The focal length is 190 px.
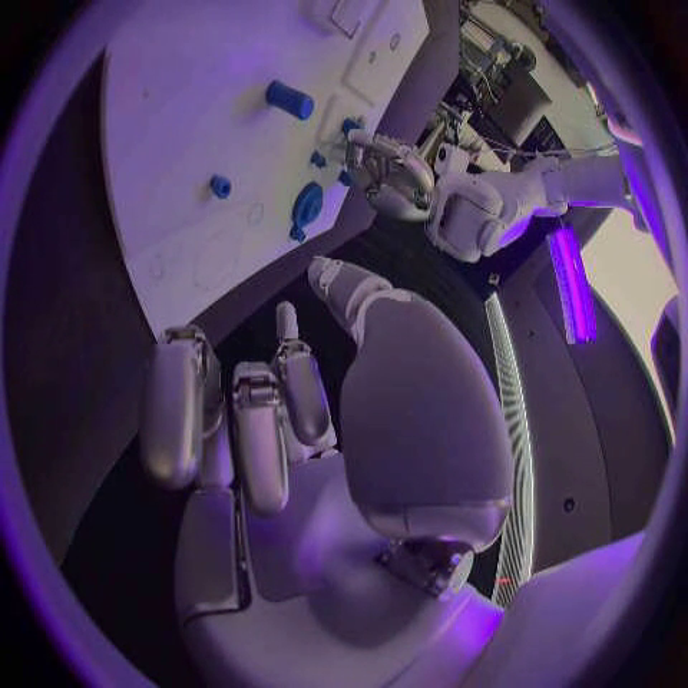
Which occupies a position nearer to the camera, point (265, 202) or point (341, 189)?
point (265, 202)

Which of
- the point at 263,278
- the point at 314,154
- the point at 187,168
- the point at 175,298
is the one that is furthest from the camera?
the point at 263,278

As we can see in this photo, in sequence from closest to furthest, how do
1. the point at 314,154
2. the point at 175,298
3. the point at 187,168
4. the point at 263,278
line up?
1. the point at 187,168
2. the point at 175,298
3. the point at 314,154
4. the point at 263,278

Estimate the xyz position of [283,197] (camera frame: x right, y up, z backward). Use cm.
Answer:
(-6.8, 14.6, -21.2)

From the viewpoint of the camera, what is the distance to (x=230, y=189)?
115mm

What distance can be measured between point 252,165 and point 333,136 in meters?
0.125

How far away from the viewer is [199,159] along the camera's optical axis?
0.292 feet

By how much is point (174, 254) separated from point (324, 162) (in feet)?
0.644

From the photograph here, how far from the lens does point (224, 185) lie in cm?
10.9

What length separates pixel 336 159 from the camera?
0.248 m

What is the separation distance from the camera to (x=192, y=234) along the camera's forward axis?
0.130 meters

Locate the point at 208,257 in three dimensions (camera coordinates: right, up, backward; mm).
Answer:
(-131, 70, -165)

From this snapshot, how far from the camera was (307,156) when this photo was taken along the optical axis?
19.6 centimetres

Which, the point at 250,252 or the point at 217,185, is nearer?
the point at 217,185

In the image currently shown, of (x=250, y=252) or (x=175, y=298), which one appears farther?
(x=250, y=252)

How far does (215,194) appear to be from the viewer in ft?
0.364

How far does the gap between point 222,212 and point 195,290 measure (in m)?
0.074

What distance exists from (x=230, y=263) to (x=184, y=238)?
0.078m

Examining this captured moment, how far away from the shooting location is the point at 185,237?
0.124 m

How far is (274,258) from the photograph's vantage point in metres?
0.292

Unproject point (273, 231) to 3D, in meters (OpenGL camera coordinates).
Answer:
(-0.089, 0.122, -0.241)

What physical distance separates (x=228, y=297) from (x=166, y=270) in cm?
12.4

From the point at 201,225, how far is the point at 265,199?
82 mm
